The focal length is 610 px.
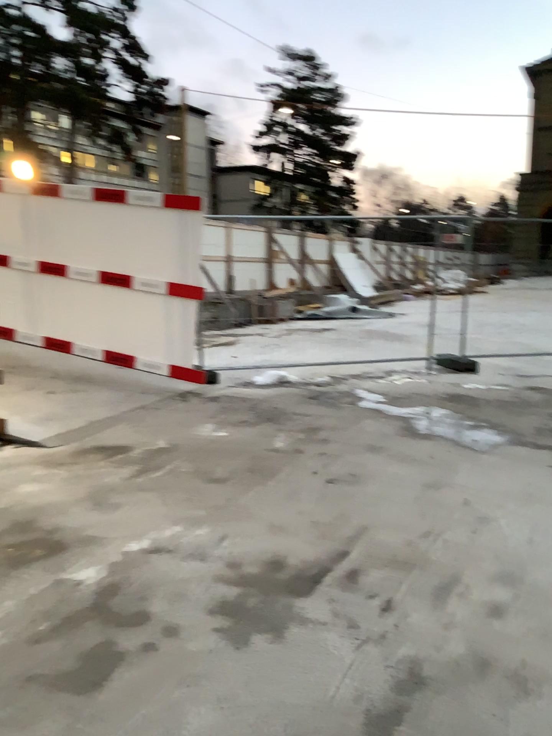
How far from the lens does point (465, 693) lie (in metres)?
2.10

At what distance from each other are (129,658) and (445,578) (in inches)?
57.3

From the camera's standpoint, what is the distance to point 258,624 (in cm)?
248

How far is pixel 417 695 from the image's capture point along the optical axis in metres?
2.09

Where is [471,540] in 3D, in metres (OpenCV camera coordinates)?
(1.03, 0.95, 3.20)

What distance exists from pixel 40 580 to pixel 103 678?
0.79 meters

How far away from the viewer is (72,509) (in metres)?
3.56

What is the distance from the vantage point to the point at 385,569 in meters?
2.92

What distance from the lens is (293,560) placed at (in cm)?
300

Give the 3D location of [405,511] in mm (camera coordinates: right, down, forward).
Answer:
(759, 883, 3551)

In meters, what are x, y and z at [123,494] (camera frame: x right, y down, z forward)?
(-0.94, 0.83, 3.78)

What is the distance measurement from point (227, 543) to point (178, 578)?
406 mm

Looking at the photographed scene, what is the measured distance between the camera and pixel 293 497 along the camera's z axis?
3.78 meters

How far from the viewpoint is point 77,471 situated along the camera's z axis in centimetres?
417

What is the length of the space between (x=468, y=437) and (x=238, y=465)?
6.20ft

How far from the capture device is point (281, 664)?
223 cm
